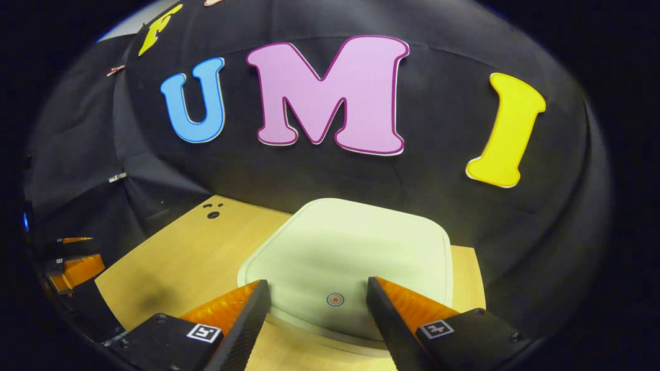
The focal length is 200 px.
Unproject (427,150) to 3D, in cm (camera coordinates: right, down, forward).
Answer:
(20.1, -8.4, 37.3)

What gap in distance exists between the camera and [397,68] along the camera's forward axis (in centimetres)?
29.5

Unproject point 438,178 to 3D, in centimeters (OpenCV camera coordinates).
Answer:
(24.2, -2.3, 39.9)

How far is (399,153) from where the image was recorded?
0.399 metres

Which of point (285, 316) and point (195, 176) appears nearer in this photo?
point (285, 316)

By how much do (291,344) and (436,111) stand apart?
0.585 metres

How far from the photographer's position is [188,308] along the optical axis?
0.295 m

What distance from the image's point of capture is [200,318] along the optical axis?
0.219ft

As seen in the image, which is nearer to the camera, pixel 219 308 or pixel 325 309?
pixel 219 308

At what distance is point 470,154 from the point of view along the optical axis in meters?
0.337

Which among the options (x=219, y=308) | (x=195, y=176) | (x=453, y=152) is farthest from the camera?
(x=195, y=176)

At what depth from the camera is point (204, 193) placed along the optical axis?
0.810 metres

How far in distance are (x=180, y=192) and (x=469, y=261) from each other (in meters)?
1.231

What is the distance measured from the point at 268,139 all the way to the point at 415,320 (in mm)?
508

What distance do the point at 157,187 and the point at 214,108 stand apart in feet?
2.078

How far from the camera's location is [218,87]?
0.420 metres

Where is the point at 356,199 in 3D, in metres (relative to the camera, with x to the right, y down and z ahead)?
(0.072, 0.042, 0.524)

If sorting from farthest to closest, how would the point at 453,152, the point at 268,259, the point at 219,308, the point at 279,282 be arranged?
the point at 453,152 → the point at 268,259 → the point at 279,282 → the point at 219,308

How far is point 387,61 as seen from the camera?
29.3 cm

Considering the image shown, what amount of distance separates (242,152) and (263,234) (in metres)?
0.302

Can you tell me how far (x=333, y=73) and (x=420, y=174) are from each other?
30.4 centimetres

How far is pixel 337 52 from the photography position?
0.310 metres

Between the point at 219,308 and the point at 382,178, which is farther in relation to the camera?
the point at 382,178
